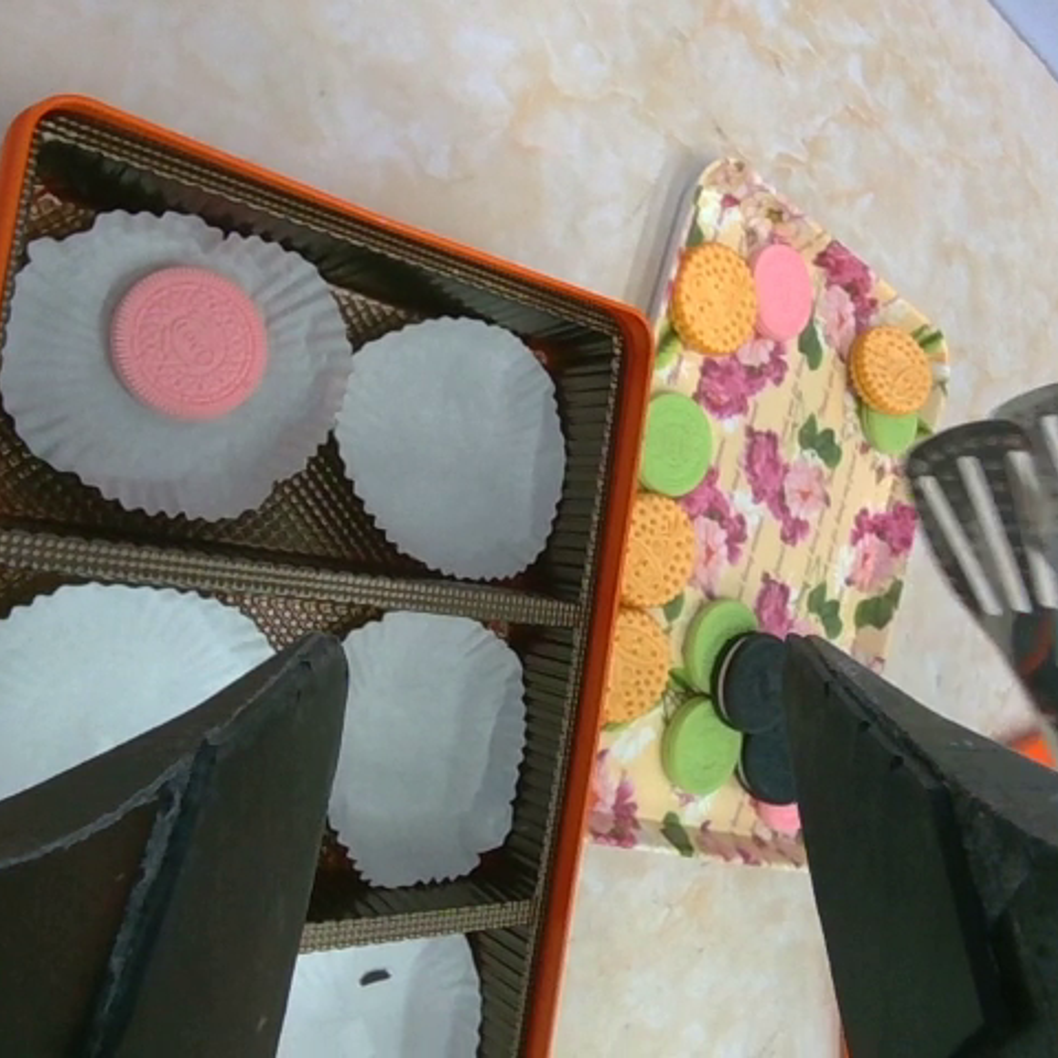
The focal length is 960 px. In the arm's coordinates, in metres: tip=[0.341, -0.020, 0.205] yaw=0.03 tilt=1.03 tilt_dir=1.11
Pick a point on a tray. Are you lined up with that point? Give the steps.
Tray: pixel (20, 530)
Going straight down, the gripper lands at: (234, 594)
Error right in the picture ~ -0.053 m
Error up in the picture ~ 0.018 m
Picture right, in the arm's axes = (cos(yaw), sin(yaw)) = (cos(0.03), sin(0.03)) = (1.000, 0.030)
Picture up, in the arm's axes = (-sin(yaw), cos(yaw)) = (-0.030, 1.000)
Move = error right * picture right + error up * picture up = -0.053 * (1.000, 0.030) + 0.018 * (-0.030, 1.000) = (-0.054, 0.016) m
Goal = tip + move = (0.341, -0.020) + (-0.054, 0.016) = (0.287, -0.004) m
Distance to move = sqrt((-0.054)**2 + 0.016**2) = 0.056 m
Lined up (within 0.02 m)? 0.056 >= 0.02, so no
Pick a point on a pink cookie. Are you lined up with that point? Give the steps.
Pink cookie: pixel (190, 325)
Going straight down, the gripper lands at: (234, 594)
Error right in the picture ~ -0.006 m
Error up in the picture ~ 0.078 m
Picture right, in the arm's axes = (cos(yaw), sin(yaw)) = (cos(0.03), sin(0.03)) = (1.000, 0.030)
Picture up, in the arm's axes = (-sin(yaw), cos(yaw)) = (-0.030, 1.000)
Move = error right * picture right + error up * picture up = -0.006 * (1.000, 0.030) + 0.078 * (-0.030, 1.000) = (-0.008, 0.078) m
Goal = tip + move = (0.341, -0.020) + (-0.008, 0.078) = (0.333, 0.058) m
Distance to move = sqrt((-0.008)**2 + 0.078**2) = 0.078 m
Lined up (within 0.02 m)? 0.078 >= 0.02, so no
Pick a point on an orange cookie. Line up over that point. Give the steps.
Orange cookie: pixel (717, 296)
Going straight down, the gripper lands at: (234, 594)
Error right in the picture ~ 0.218 m
Error up in the picture ~ 0.119 m
Picture right, in the arm's axes = (cos(yaw), sin(yaw)) = (cos(0.03), sin(0.03)) = (1.000, 0.030)
Picture up, in the arm's axes = (-sin(yaw), cos(yaw)) = (-0.030, 1.000)
Move = error right * picture right + error up * picture up = 0.218 * (1.000, 0.030) + 0.119 * (-0.030, 1.000) = (0.214, 0.126) m
Goal = tip + move = (0.341, -0.020) + (0.214, 0.126) = (0.555, 0.106) m
Distance to move = sqrt(0.214**2 + 0.126**2) = 0.248 m
Lined up before moving (within 0.02 m)? 0.248 >= 0.02, so no
